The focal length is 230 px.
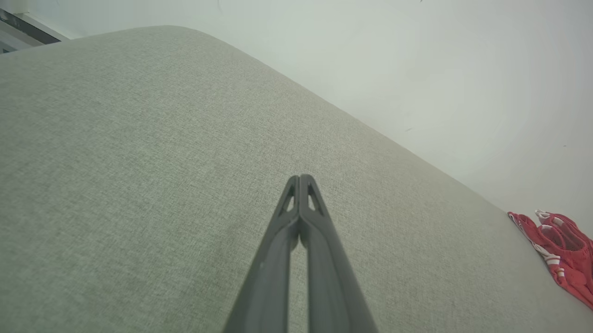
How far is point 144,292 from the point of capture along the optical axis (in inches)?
4.85

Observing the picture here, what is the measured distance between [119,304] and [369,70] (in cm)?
61.9

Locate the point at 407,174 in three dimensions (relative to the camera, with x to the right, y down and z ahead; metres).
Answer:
(0.177, -0.004, 0.357)

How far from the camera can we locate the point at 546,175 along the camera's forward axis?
0.630 m

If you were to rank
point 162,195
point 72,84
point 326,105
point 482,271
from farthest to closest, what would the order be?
point 326,105 → point 482,271 → point 72,84 → point 162,195

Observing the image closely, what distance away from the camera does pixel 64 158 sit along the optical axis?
147 mm

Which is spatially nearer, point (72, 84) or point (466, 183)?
point (72, 84)

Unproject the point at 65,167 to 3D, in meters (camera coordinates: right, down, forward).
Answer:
(-0.156, -0.007, 0.143)

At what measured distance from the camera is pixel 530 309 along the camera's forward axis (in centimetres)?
27.7

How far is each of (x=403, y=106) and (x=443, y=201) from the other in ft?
1.097

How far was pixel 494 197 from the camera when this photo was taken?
70.2cm

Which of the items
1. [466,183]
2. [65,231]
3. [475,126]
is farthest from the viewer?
[466,183]

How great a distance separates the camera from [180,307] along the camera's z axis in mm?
127

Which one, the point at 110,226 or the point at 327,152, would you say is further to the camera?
the point at 327,152

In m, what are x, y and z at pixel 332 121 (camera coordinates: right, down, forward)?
(0.059, -0.091, 0.368)

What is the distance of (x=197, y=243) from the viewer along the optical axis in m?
0.154

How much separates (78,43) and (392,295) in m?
0.430

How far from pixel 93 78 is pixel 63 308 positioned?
0.685 ft

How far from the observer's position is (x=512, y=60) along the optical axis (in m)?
0.490

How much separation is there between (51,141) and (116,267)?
10.9cm

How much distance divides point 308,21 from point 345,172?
433 millimetres

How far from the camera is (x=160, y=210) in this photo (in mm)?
155

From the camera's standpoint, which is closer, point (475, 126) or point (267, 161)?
point (267, 161)
